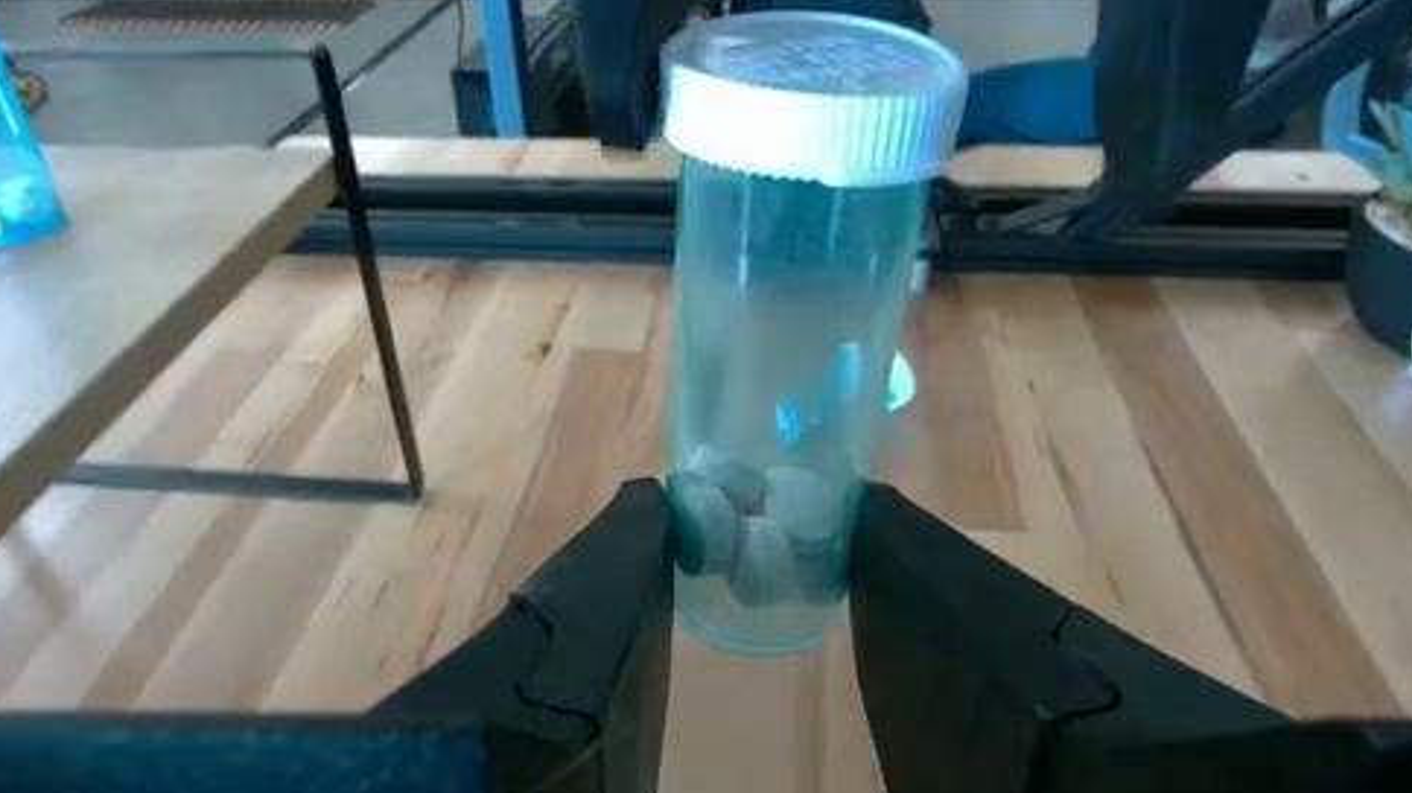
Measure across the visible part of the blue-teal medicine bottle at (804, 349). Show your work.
Physical size ~ 6.5 cm
Endpoints: (793, 650), (817, 15)
Apparent size = sqrt((817 - 793)**2 + (650 - 15)**2) = 635 px
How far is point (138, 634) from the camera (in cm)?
32.3
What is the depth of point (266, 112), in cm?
331.5
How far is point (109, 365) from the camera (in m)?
0.202
